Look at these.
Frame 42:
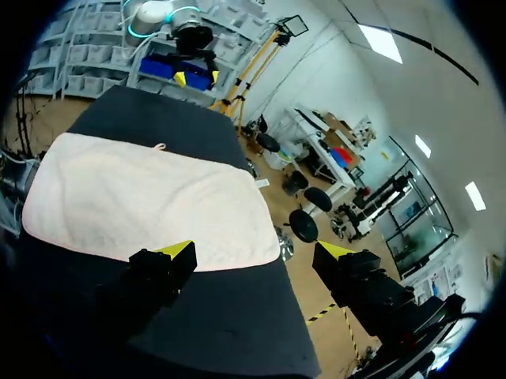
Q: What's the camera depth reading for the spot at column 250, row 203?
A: Roughly 498 mm.
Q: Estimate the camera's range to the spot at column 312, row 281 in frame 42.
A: Roughly 1306 mm.
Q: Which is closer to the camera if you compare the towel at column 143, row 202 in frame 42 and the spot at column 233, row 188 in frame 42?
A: The towel at column 143, row 202 in frame 42.
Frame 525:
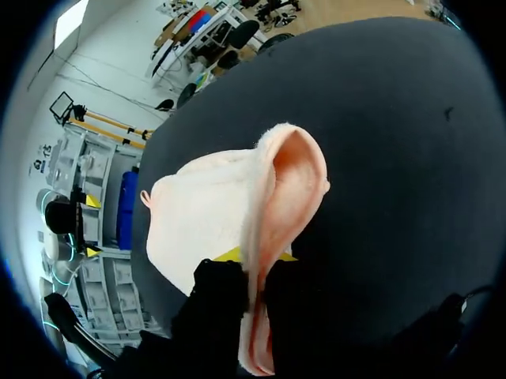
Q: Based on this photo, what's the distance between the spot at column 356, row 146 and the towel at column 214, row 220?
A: Roughly 157 mm.
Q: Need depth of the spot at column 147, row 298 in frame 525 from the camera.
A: Roughly 391 mm.
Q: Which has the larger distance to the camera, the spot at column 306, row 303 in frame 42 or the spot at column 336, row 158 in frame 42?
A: The spot at column 336, row 158 in frame 42.
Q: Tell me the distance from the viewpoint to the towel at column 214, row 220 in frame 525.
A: Roughly 172 mm.
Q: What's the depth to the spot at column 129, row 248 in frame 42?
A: Roughly 225 mm.
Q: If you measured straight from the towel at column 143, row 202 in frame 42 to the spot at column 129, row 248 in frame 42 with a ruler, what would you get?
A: Roughly 114 mm.
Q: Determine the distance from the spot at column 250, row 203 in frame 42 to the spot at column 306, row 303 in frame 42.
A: Roughly 1183 mm.
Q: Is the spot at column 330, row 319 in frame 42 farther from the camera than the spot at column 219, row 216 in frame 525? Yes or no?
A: Yes.
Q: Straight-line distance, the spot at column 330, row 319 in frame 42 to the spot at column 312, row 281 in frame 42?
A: Roughly 458 mm.
